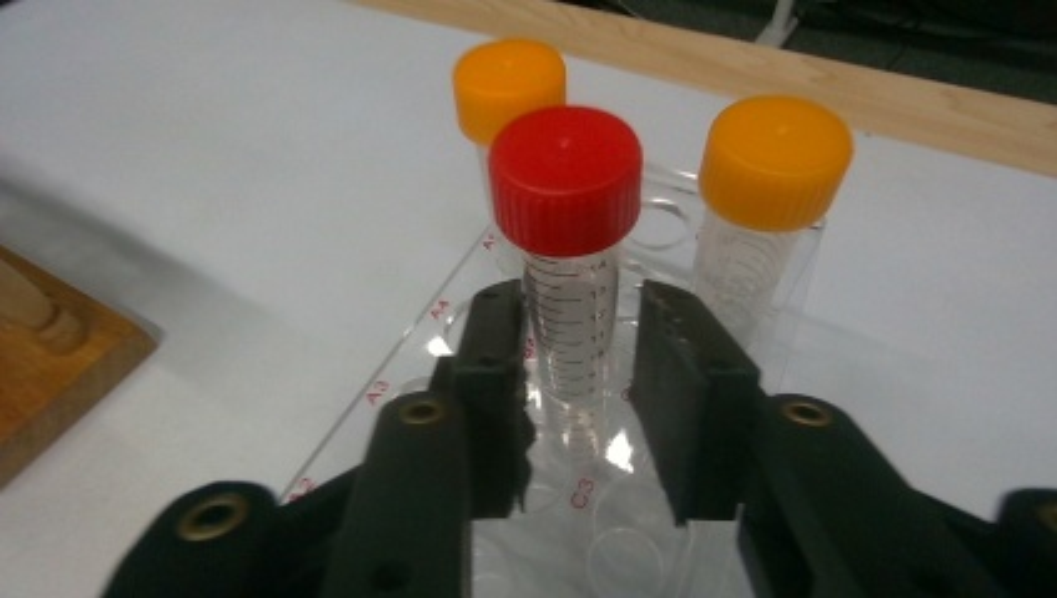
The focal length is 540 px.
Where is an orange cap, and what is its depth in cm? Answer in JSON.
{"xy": [776, 160], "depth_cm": 7.7}
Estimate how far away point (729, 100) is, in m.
0.288
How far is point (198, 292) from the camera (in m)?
0.230
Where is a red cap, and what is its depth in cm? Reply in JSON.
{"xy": [567, 153], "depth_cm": 6.2}
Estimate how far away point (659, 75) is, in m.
0.341
